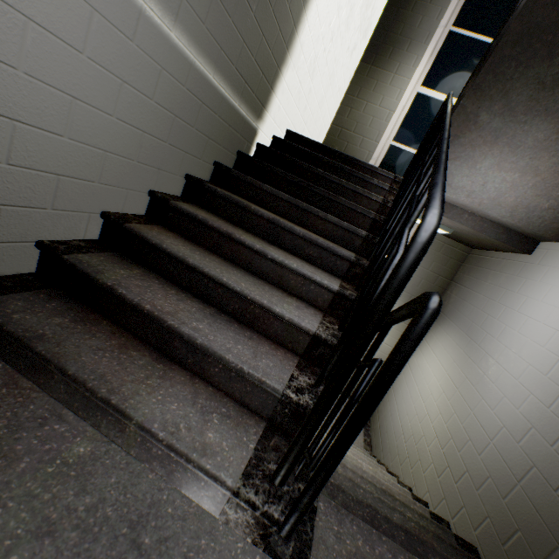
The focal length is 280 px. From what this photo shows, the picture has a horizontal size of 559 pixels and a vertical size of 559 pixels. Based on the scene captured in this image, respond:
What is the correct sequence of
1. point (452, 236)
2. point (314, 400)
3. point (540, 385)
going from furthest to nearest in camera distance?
point (452, 236)
point (540, 385)
point (314, 400)

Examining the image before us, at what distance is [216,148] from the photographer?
7.29 ft

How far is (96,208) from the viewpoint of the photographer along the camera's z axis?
1.52m

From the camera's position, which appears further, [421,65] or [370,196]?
[421,65]

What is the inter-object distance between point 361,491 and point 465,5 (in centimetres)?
644

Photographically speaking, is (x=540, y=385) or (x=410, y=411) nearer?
(x=540, y=385)

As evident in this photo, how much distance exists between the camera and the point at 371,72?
14.9ft

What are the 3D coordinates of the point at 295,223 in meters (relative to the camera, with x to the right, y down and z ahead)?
(0.13, -0.45, 2.21)

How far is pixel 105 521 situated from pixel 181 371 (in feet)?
1.66

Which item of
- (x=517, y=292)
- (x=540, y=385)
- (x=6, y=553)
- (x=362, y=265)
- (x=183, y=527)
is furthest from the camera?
(x=517, y=292)

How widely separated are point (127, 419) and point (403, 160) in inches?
208

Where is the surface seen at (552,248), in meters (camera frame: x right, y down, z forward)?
(2.66, -0.30, 2.72)

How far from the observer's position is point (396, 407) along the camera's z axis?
4215 millimetres

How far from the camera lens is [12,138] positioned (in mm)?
1057

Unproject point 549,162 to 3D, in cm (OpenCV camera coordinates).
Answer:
(205, -89, 212)

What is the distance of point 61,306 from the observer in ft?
4.08

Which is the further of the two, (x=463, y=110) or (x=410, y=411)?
(x=410, y=411)

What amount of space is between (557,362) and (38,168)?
3352 millimetres

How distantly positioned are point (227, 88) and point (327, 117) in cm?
300

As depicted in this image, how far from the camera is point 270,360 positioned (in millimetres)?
1247

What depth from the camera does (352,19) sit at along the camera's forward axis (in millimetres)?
3457

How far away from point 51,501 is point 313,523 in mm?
850

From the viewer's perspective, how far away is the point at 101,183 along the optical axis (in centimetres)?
148
